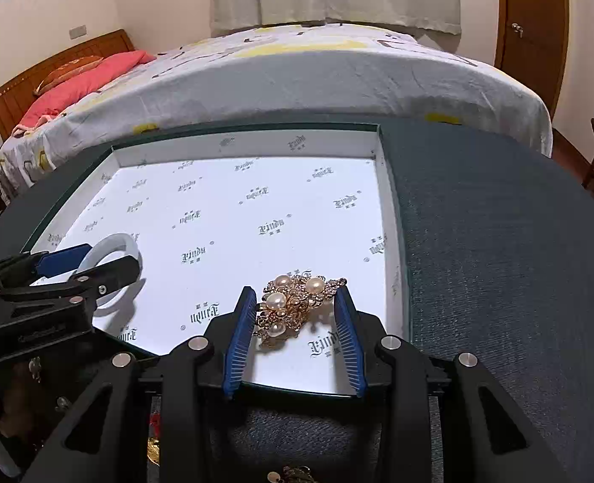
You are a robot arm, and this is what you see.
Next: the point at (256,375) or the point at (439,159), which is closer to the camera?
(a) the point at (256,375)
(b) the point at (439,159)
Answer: (a)
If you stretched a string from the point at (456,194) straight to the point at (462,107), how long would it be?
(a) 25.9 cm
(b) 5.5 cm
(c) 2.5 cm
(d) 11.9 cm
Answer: (a)
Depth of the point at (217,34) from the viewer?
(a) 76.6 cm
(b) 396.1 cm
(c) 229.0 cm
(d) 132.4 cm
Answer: (d)
